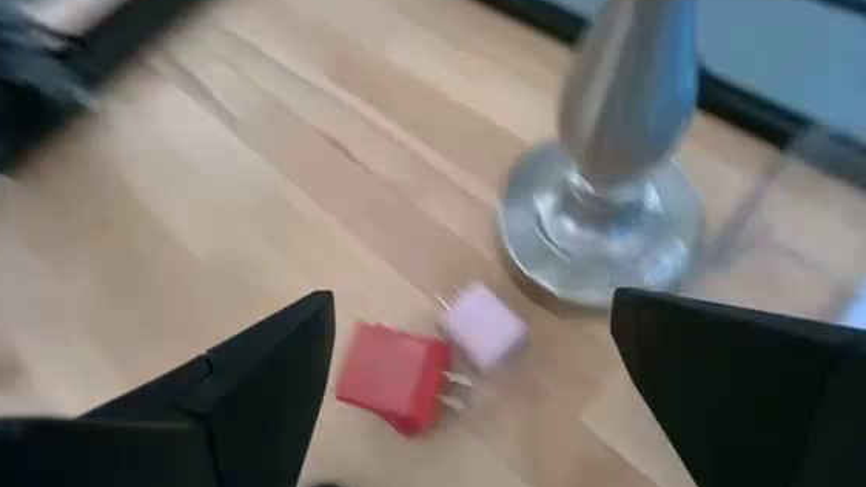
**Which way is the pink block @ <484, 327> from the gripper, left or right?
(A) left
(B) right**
(B)

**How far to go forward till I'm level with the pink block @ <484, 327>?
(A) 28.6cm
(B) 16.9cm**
(B)

